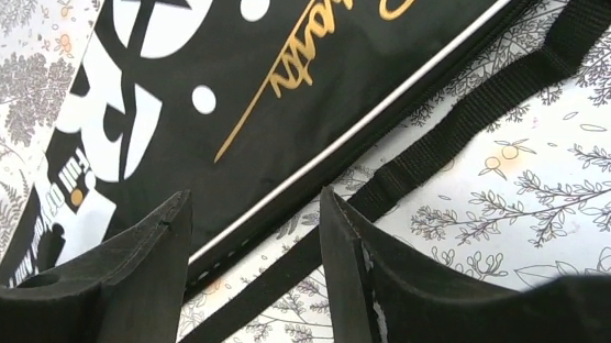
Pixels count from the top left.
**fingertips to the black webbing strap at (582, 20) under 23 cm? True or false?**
true

